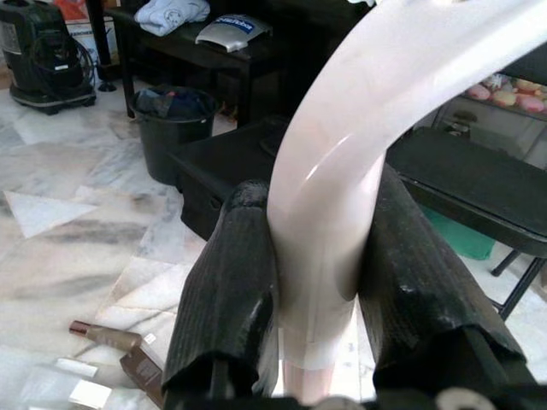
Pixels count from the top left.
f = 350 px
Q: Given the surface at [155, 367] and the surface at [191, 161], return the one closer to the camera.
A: the surface at [155, 367]
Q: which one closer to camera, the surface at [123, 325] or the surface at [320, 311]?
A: the surface at [320, 311]
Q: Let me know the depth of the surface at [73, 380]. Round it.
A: 68 cm
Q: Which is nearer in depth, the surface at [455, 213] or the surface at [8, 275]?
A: the surface at [455, 213]
